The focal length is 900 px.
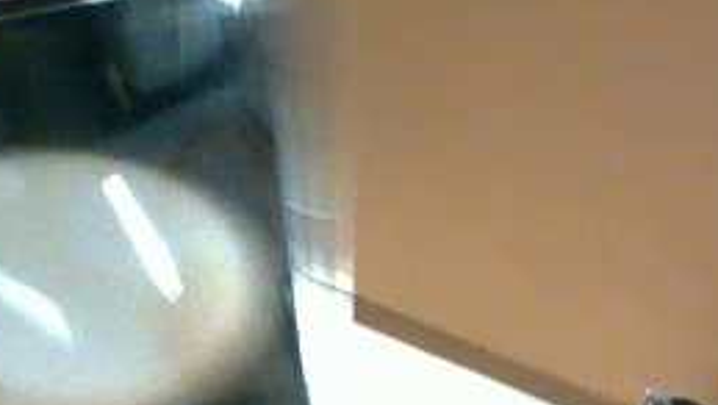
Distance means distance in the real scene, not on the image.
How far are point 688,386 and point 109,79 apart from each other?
3.341 ft

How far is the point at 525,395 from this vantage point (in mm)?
1029

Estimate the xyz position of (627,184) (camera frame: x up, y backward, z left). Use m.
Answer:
(0.020, -0.937, -0.260)

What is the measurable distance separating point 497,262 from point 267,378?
0.870m

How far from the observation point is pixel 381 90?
0.924 meters

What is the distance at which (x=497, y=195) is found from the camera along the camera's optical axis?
95.9cm

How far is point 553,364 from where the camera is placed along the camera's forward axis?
1.033 m

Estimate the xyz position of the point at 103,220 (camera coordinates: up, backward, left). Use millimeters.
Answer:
(-2, -104, 30)

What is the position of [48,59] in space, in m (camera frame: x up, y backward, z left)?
(0.014, -0.086, 0.031)

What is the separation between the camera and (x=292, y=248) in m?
0.117

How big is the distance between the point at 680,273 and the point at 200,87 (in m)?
0.941

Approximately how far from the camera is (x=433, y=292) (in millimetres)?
1017

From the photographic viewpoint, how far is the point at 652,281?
3.207 feet

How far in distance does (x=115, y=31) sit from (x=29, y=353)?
0.171 feet

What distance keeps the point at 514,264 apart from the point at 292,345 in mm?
876

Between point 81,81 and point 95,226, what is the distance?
0.022m

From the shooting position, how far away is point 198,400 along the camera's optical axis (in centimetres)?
13.4

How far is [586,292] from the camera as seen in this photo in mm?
992
